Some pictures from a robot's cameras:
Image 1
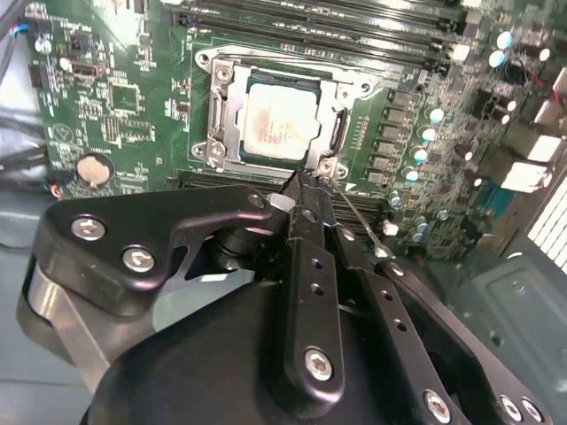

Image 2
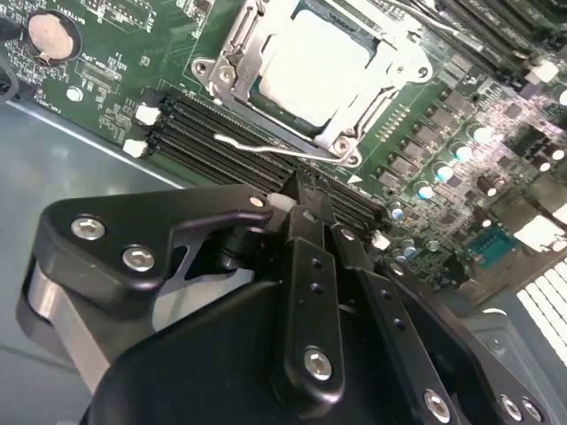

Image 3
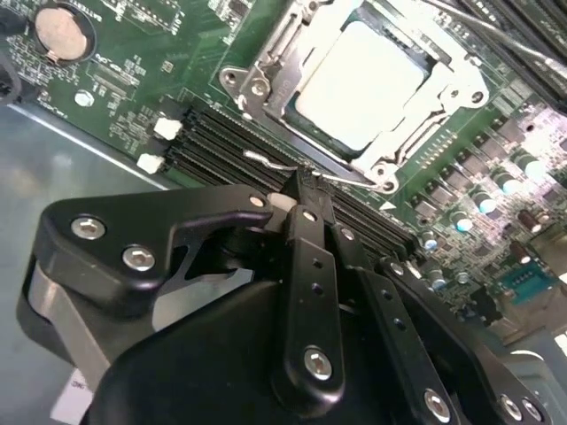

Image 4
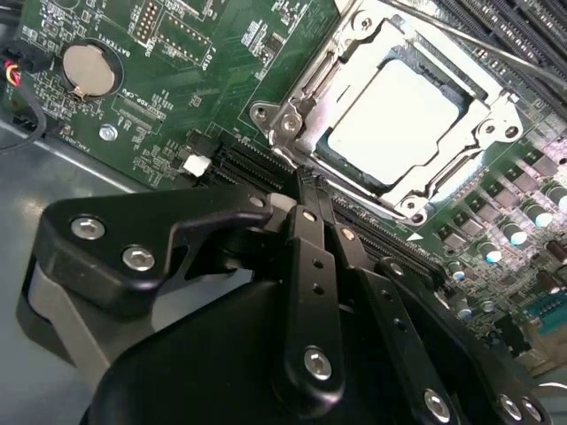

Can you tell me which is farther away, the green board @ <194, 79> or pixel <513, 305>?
pixel <513, 305>
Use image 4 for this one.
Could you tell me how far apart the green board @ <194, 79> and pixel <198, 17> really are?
0.9 in
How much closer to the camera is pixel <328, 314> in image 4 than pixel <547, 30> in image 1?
4.5 in
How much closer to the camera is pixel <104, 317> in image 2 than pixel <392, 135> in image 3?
3.7 in
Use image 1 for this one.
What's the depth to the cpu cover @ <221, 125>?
8.3 in
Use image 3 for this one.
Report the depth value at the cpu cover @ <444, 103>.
6.0 in
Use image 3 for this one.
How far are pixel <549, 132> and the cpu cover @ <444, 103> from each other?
2.2 in
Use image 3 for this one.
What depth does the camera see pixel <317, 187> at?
5.9 in
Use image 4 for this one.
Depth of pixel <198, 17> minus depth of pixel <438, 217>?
-1.8 in
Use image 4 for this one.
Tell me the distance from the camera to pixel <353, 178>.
6.5 in
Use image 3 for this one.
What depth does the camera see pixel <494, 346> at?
8.1 in
